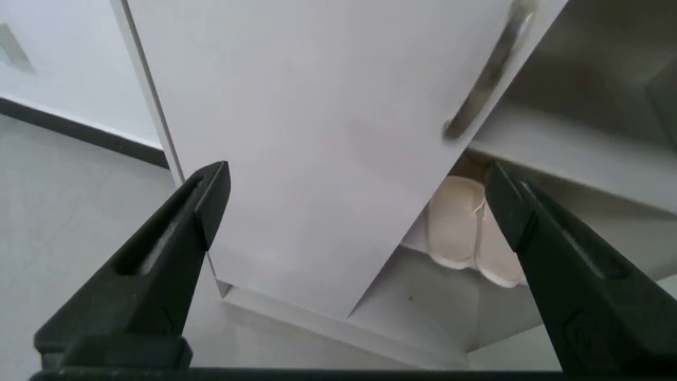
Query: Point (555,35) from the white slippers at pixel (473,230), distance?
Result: 11.1 in
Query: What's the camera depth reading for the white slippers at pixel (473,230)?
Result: 20.9 in
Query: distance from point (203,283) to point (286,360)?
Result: 9.8 in
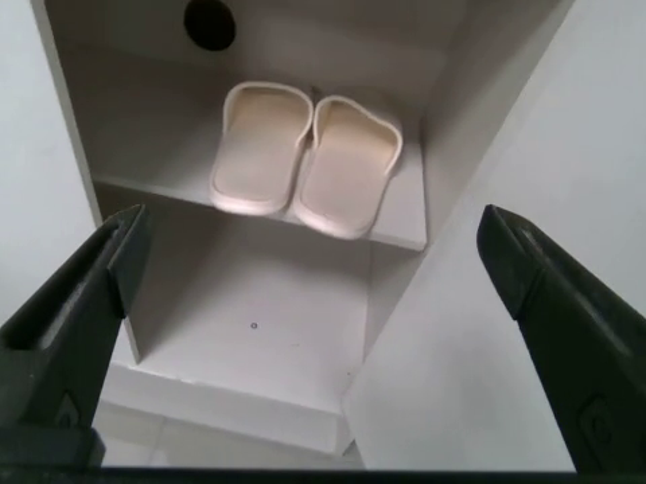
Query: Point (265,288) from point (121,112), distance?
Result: 11.1 in
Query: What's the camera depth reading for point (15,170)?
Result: 10.0 in
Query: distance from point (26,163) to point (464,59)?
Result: 14.3 in
